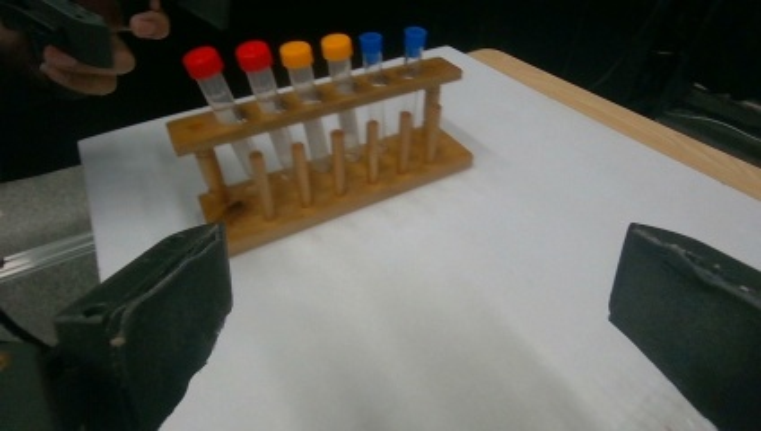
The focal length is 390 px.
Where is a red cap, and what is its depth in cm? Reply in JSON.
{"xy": [201, 60], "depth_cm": 24.1}
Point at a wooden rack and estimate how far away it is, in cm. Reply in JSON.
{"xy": [275, 203], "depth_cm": 31.8}
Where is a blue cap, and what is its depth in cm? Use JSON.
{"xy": [415, 33], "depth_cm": 30.5}
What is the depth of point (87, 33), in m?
0.192
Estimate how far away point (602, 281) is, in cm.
28.0
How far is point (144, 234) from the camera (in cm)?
31.1
